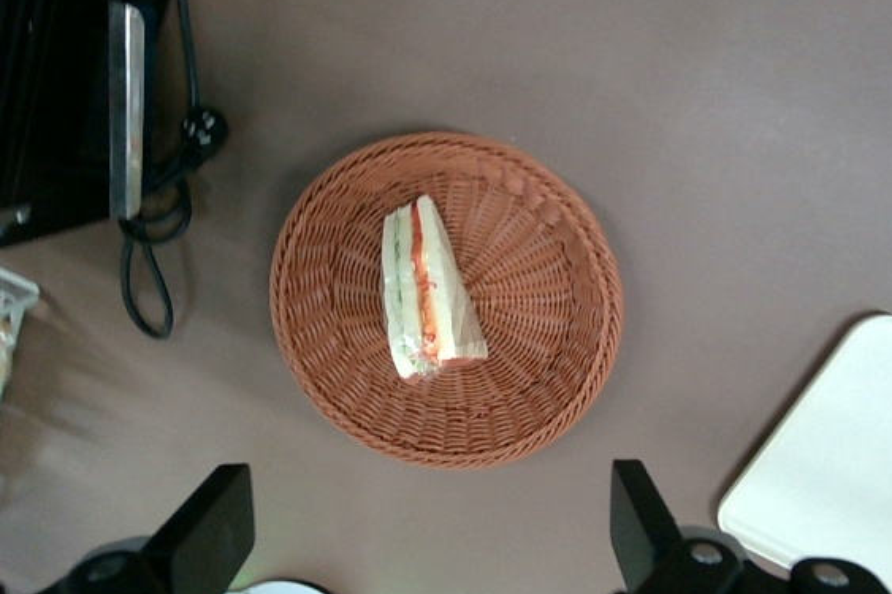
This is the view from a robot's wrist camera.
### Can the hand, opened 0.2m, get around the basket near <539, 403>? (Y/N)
N

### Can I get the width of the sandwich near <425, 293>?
0.063m

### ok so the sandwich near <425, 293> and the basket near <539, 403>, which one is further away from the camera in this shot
the basket

